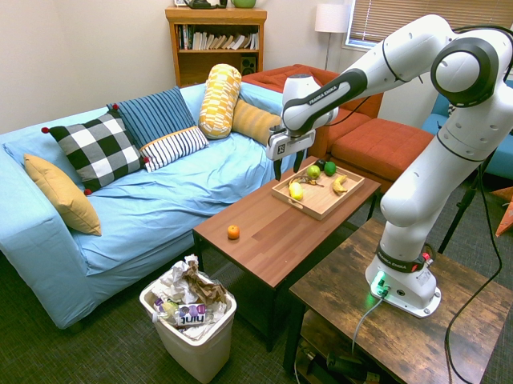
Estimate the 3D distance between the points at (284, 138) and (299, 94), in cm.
14.1
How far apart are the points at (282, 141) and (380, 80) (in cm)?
35.9
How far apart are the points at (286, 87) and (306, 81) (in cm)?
6.1
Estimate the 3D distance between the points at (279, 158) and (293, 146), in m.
0.065
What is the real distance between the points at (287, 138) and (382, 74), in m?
0.366
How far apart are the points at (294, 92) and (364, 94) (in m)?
0.233
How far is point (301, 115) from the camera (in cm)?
84.1
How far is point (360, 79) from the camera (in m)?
0.729
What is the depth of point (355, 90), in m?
0.743
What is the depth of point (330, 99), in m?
0.783
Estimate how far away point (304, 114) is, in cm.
83.7
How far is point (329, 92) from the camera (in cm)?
77.7
